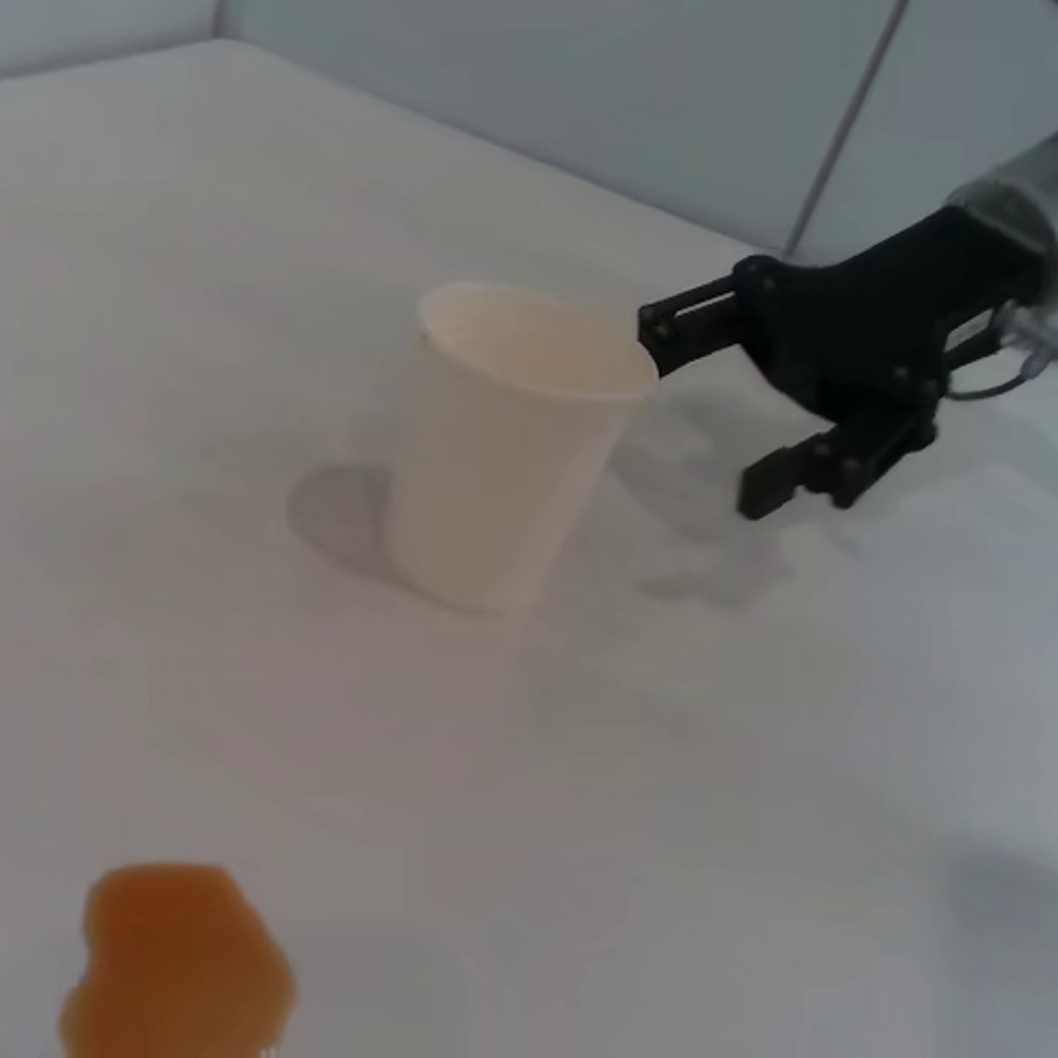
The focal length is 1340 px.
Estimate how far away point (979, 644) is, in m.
0.488
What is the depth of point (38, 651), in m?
0.341
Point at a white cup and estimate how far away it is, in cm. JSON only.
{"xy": [530, 386], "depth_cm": 36.1}
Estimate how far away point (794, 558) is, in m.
0.503
